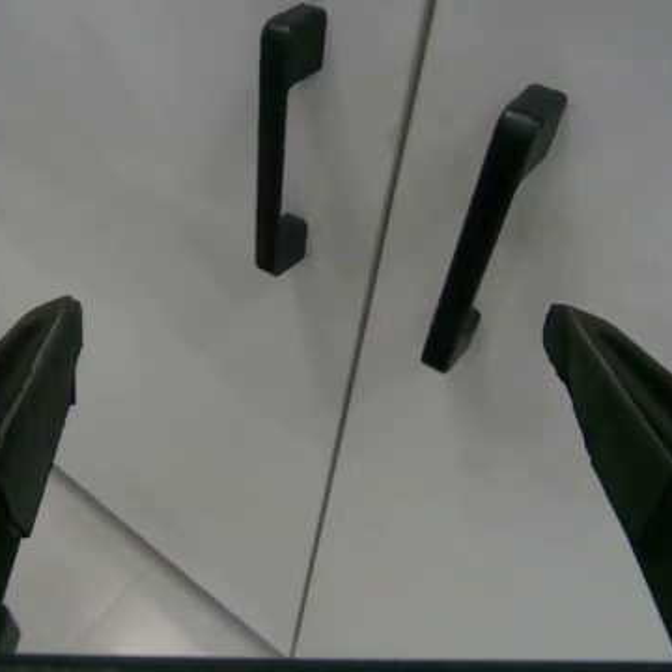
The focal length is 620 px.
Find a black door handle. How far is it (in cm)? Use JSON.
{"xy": [525, 129], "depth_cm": 16.2}
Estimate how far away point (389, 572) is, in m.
0.374
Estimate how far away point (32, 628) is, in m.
0.699
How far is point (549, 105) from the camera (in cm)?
16.6
